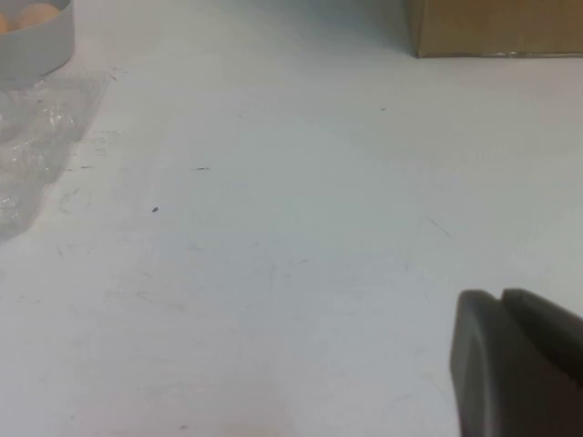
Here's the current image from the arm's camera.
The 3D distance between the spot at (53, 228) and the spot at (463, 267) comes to 225 mm.
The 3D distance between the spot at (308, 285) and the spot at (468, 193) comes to 115 mm.
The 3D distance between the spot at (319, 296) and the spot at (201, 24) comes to 343 mm.
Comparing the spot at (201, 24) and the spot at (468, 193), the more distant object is the spot at (201, 24).
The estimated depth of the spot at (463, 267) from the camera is 279 mm.
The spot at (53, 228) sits 315 mm from the camera.
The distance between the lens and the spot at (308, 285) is 274 mm.
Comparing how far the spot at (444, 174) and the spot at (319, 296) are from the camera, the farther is the spot at (444, 174).
